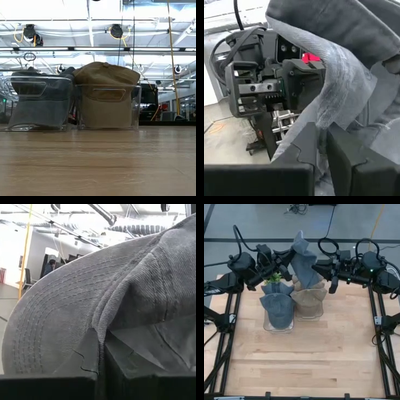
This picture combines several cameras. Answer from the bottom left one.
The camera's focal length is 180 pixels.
[request] What's the z-distance of the surface at (50, 351) from the camera (inches)?
[reply] 4.4
[request] Estimate the true distance between the surface at (125, 250) and the crown seen at (103, 332). Use inches.
[reply] 2.3
[request] Could you figure out which of the crown seen at (103, 332) and the surface at (12, 369) is farther away?
[reply] surface at (12, 369)
